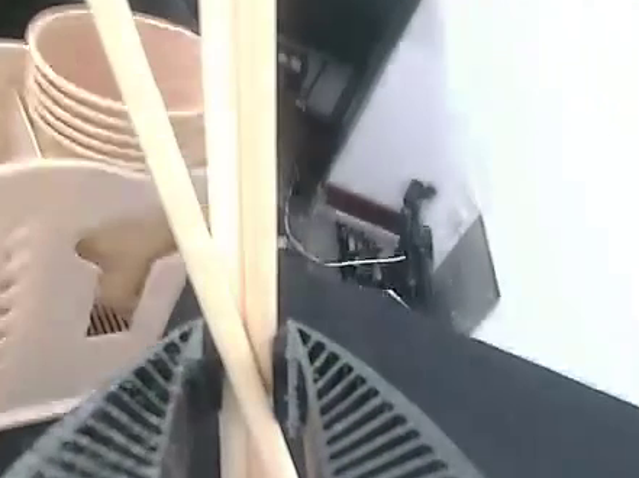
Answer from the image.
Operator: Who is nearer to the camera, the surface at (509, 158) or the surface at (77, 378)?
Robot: Closer: the surface at (77, 378)
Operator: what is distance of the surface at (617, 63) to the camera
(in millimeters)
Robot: The surface at (617, 63) sits about 1113 millimetres away.
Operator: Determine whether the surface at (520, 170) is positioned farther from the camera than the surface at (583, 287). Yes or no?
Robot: yes
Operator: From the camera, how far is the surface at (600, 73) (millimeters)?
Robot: The camera is 1151 millimetres from the surface at (600, 73).
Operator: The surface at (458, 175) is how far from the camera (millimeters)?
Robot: The depth is 1544 millimetres.
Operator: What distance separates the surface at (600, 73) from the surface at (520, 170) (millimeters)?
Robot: 240 millimetres or so.
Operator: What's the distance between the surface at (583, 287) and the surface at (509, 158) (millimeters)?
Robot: roughly 388 millimetres
